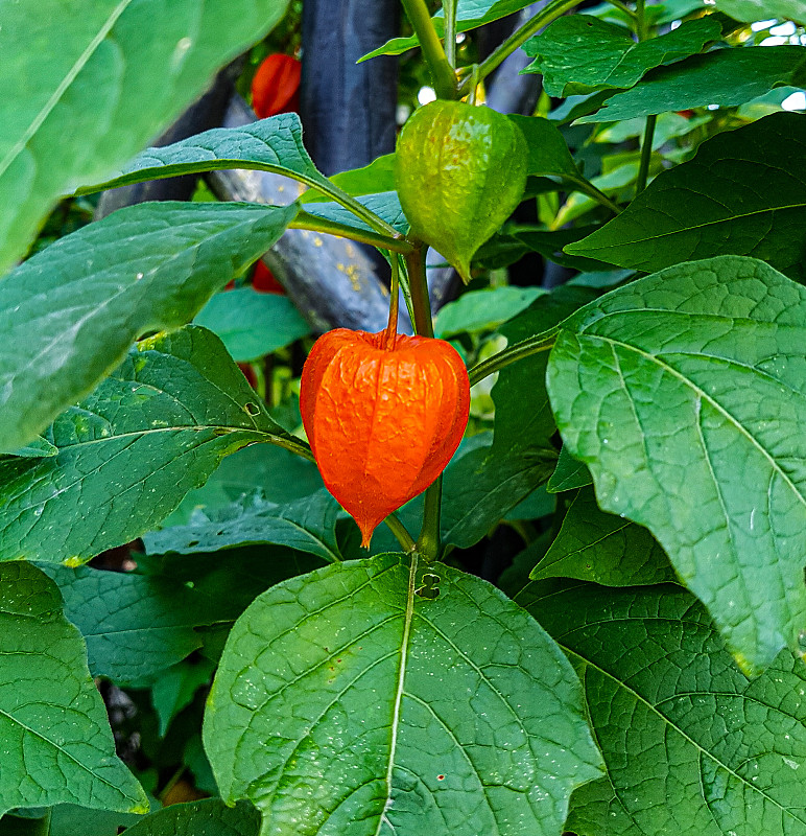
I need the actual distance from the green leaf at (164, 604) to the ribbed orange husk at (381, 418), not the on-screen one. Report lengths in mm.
I'd say 127 millimeters.
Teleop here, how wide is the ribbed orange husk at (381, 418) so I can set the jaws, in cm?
About 4.0 centimeters, judging by the image.
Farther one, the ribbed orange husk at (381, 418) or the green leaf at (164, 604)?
I'd go with the green leaf.
